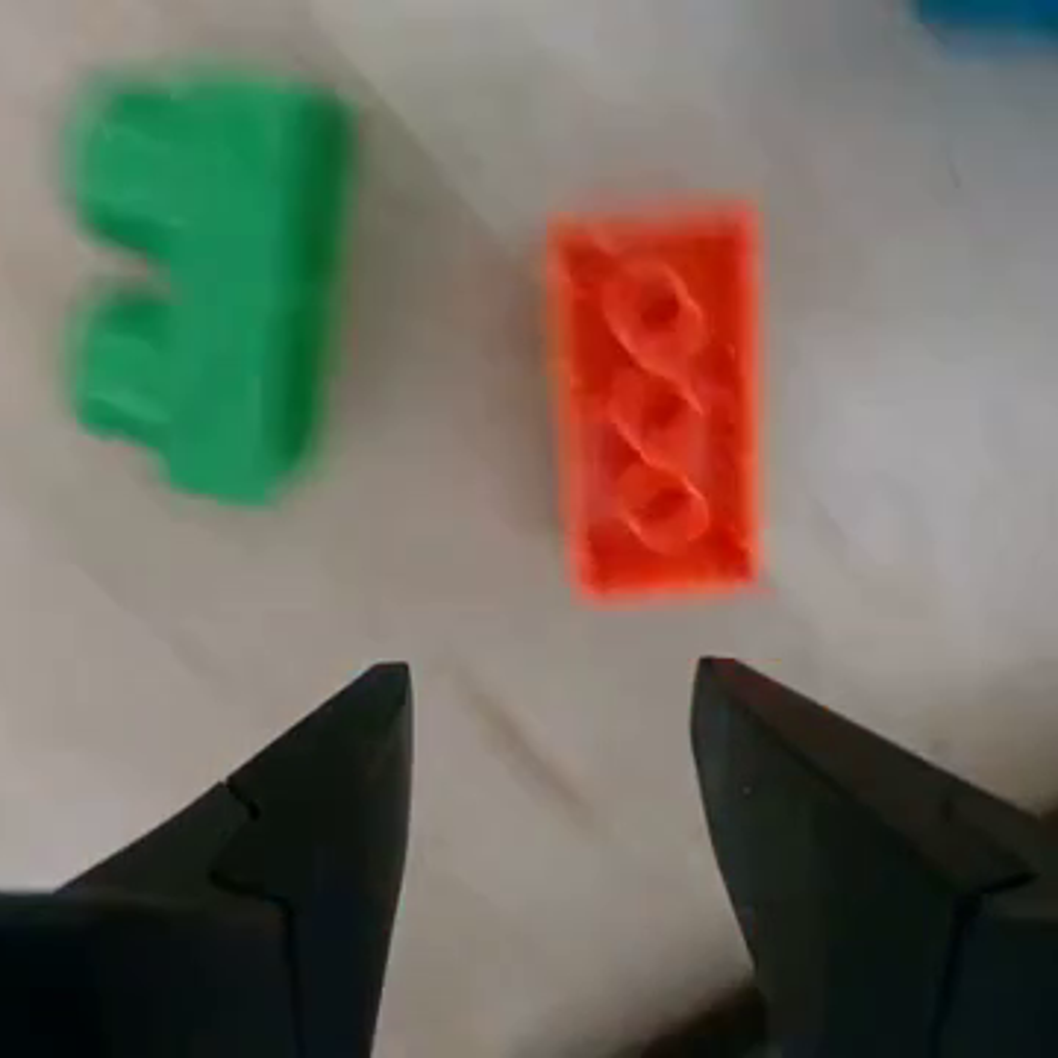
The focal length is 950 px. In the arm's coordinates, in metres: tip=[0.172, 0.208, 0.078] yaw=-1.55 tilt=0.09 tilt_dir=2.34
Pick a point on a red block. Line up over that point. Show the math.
Red block: at (656, 398)
Going straight down, the gripper lands at: (540, 460)
Gap right in the picture: about 0.018 m
Gap up in the picture: about 0.018 m
Picture right, in the arm's axes = (cos(yaw), sin(yaw)) = (cos(-1.55), sin(-1.55)) = (0.021, -1.000)
Picture up, in the arm's axes = (-sin(yaw), cos(yaw)) = (1.000, 0.021)
Move = gap right * picture right + gap up * picture up = 0.018 * (0.021, -1.000) + 0.018 * (1.000, 0.021) = (0.018, -0.018) m
New position = tip + move = (0.172, 0.208) + (0.018, -0.018) = (0.190, 0.190) m
Distance to move = sqrt(0.018^2 + (-0.018)^2) = 0.025 m
Already lined up (within 0.02 m)? 0.025 >= 0.02, so no
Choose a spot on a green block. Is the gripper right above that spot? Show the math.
Green block: at (210, 280)
Going straight down, the gripper lands at: (540, 460)
Gap right in the picture: about -0.050 m
Gap up in the picture: about 0.038 m
Picture right, in the arm's axes = (cos(yaw), sin(yaw)) = (cos(-1.55), sin(-1.55)) = (0.021, -1.000)
Picture up, in the arm's axes = (-sin(yaw), cos(yaw)) = (1.000, 0.021)
Move = gap right * picture right + gap up * picture up = -0.050 * (0.021, -1.000) + 0.038 * (1.000, 0.021) = (0.037, 0.051) m
New position = tip + move = (0.172, 0.208) + (0.037, 0.051) = (0.209, 0.259) m
Distance to move = sqrt(0.037^2 + 0.051^2) = 0.063 m
Lined up (within 0.02 m)? 0.063 >= 0.02, so no
